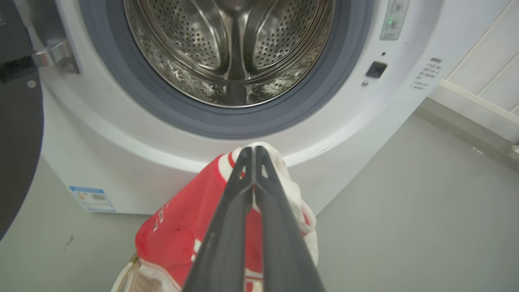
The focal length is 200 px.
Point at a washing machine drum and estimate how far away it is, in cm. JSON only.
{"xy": [231, 66], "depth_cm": 65.4}
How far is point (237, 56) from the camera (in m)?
0.63
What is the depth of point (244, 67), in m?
0.66
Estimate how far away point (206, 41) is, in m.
0.60
